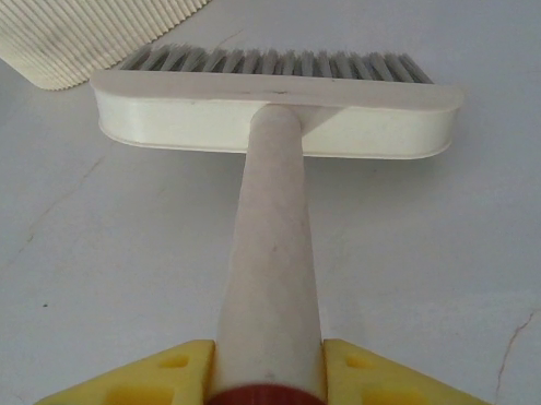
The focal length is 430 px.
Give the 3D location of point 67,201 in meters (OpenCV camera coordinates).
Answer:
(-0.133, -0.001, 0.276)

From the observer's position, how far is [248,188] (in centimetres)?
12.4

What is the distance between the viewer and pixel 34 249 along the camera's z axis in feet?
0.87

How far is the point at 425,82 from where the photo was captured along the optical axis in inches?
7.38

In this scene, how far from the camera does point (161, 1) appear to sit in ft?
1.00

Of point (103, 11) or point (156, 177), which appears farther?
point (103, 11)

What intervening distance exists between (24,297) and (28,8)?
18.3 cm

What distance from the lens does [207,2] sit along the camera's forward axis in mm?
327

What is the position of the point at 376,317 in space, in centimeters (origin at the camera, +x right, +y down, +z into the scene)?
(4.6, 5.0, 18.8)

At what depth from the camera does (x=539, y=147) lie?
20.3 centimetres

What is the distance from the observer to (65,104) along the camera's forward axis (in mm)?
325

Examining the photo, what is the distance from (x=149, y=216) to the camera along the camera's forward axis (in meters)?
0.25

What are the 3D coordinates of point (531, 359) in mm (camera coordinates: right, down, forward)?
(100, 60, 165)

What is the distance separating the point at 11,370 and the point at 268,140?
0.662ft

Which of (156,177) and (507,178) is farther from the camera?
(156,177)

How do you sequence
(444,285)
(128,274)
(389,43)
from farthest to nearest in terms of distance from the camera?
(389,43) → (128,274) → (444,285)

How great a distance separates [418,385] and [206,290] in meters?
0.15

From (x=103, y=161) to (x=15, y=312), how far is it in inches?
4.22

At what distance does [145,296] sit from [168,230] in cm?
3.8

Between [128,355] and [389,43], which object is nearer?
[128,355]

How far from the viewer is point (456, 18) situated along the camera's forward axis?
9.95 inches

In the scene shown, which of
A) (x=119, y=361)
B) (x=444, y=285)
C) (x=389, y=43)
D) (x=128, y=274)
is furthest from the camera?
(x=389, y=43)

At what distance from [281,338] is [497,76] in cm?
20.8
